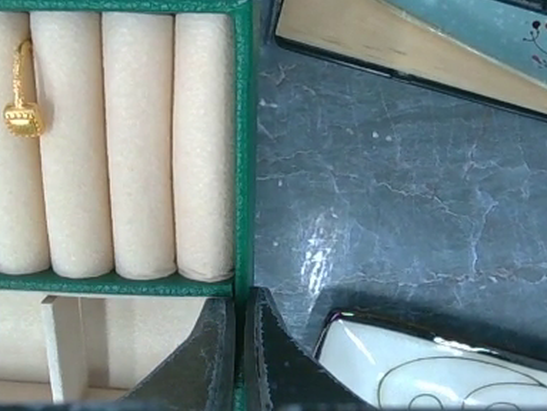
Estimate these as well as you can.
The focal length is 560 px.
whether the point at column 223, row 397 is farther from the viewer than the point at column 52, row 374
No.
What depth would a depth sensor at the camera report for the point at column 492, row 167 in cm? Leave out the unit.
29.9
How far back from the lens is the point at column 542, row 104 in cm? Leave out the unit.
28.1
